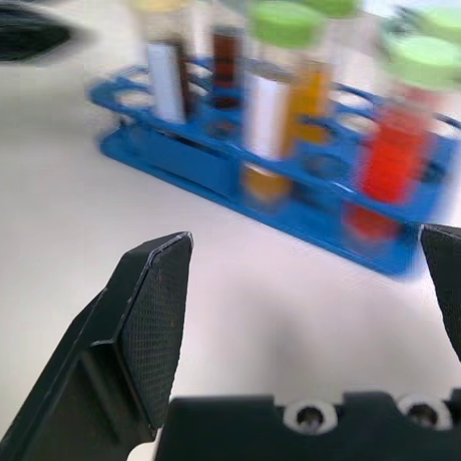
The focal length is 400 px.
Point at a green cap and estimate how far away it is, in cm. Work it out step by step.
Pixel: (280, 24)
Edges: (249, 15), (319, 33)
Size in the image = √((319 − 249)² + (33 − 15)²) = 72 px
Actual size ≈ 3.3 cm
Distance = focal length × actual size / size in the image = 400 × 3.3 / 72 = 18.3 cm
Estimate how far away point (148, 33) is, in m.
0.205
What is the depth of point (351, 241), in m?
0.222
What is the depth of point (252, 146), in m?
0.216
